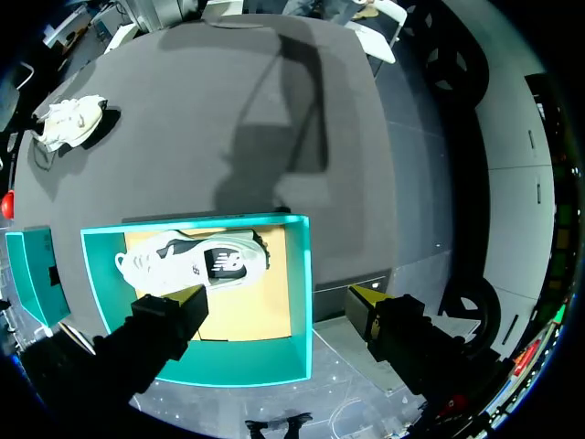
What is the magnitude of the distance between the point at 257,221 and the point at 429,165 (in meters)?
1.807

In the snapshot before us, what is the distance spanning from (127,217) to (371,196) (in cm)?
55.5

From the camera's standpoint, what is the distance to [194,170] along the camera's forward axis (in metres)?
0.346

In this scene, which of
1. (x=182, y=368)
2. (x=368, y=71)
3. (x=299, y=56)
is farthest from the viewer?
(x=368, y=71)

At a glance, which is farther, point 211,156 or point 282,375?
point 211,156

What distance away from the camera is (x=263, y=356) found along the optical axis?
1.051 feet

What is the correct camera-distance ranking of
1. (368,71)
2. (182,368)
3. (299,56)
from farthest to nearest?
(368,71)
(299,56)
(182,368)

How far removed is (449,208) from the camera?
1.425 m

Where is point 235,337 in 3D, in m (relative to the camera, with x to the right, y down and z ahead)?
(-0.111, 0.267, 0.365)

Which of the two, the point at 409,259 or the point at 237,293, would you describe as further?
the point at 409,259

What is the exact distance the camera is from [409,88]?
129.4cm

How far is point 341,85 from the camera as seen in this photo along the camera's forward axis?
388 millimetres

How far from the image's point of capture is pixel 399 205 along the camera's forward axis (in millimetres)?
1296

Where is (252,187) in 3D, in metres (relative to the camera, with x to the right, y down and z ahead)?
(-0.062, -0.058, 0.368)

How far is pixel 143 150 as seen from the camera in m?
0.321

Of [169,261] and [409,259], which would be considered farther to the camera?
[409,259]

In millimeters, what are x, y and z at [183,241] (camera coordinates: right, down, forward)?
(-165, 39, 283)

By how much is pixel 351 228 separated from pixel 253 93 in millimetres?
367

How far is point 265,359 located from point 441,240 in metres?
1.938

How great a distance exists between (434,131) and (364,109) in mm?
1724

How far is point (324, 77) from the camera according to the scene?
38.0 cm

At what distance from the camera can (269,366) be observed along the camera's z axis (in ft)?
0.954

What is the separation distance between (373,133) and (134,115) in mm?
585
